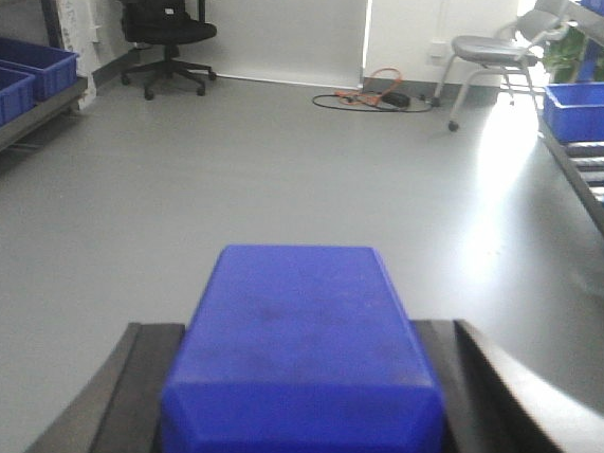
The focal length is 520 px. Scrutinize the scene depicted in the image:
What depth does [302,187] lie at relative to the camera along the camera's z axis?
2297mm

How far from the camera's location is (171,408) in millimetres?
75

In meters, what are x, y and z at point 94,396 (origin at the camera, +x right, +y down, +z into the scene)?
(-0.033, 0.027, 0.085)

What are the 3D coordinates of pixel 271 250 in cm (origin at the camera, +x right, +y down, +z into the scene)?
(-0.7, 0.5, 12.0)

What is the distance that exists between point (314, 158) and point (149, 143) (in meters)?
0.846

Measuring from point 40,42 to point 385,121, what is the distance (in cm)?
193.2

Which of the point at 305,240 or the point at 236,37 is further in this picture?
the point at 236,37

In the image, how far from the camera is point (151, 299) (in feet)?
5.377

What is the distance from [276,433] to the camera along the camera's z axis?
7.1 centimetres

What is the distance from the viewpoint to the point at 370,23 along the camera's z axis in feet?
10.704

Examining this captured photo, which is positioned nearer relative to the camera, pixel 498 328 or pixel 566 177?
pixel 498 328

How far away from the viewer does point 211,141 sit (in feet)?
8.863

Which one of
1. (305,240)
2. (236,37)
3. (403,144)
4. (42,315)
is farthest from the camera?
(236,37)

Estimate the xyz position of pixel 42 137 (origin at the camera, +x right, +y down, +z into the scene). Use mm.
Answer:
(-1328, -460, 2679)

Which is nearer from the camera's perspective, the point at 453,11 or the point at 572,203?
the point at 572,203

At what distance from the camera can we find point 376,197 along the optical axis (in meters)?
2.245

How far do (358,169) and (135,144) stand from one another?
1.126 m

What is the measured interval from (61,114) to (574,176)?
258.5 centimetres

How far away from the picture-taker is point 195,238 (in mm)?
1936

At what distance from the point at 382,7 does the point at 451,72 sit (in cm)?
59.0

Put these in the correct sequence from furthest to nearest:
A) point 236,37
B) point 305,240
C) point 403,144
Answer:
point 236,37, point 403,144, point 305,240

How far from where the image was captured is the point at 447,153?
104.04 inches

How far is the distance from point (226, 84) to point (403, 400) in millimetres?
3613
